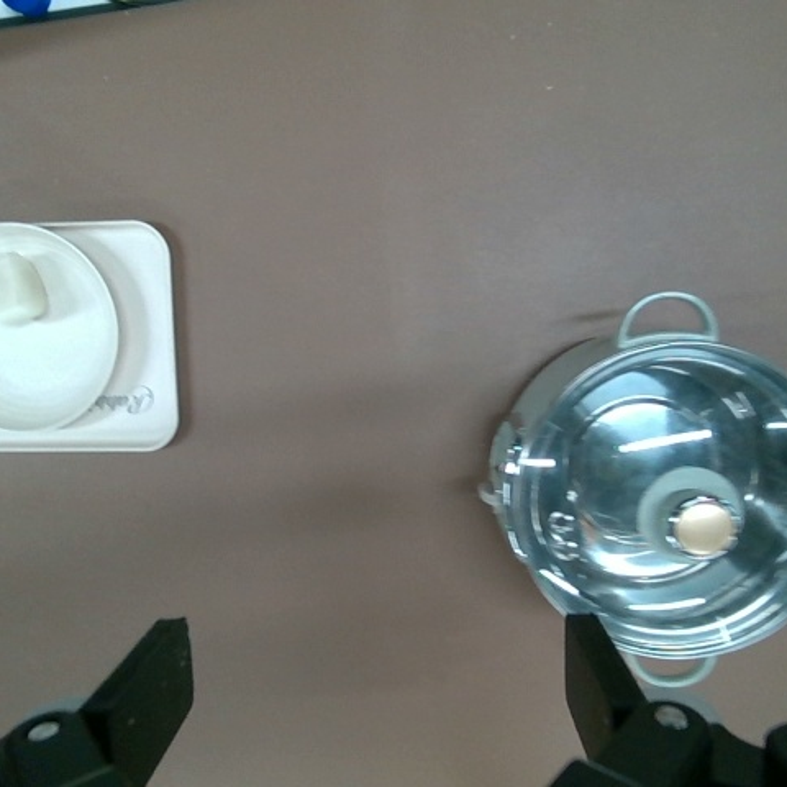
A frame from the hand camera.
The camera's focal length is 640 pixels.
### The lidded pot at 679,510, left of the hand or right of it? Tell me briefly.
Right.

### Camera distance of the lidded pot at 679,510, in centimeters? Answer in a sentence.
I'd say 42.0 centimetres.

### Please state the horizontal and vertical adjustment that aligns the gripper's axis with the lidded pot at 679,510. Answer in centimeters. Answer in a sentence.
Move the gripper 18.5 centimetres right and 4.6 centimetres down.

